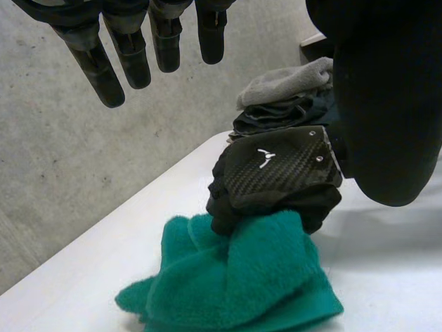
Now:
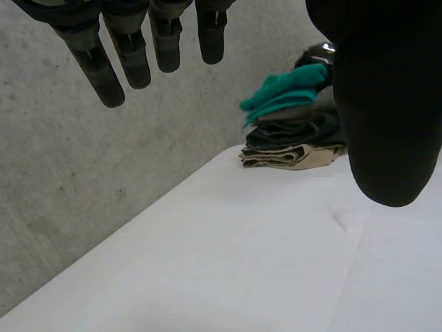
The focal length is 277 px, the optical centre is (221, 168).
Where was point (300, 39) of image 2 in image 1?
[288, 23]
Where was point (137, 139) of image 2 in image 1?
[121, 125]
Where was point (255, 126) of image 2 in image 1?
[241, 110]
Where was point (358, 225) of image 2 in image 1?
[345, 206]
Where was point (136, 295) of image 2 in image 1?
[122, 282]
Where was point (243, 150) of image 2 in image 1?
[230, 135]
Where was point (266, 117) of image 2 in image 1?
[253, 100]
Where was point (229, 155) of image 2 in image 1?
[216, 141]
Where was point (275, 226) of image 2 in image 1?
hidden
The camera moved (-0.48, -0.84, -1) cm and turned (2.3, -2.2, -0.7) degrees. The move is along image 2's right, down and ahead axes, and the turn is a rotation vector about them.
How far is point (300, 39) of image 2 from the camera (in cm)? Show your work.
In image 1: (288, 23)
Lens distortion: small
With the camera's turn undone = (288, 23) rotated by (-2.3, 2.2, 0.7) degrees = (300, 36)
Disparity in y = 36 - 39 = -3 px, too small to triangulate
Depth by eye ≈ 154.3 cm
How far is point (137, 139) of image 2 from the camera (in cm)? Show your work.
In image 1: (121, 125)
Lens distortion: small
With the camera's turn undone = (121, 125) rotated by (-2.3, 2.2, 0.7) degrees = (134, 136)
Disparity in x = 134 - 137 = -3 px, too small to triangulate
Depth by eye ≈ 73.5 cm
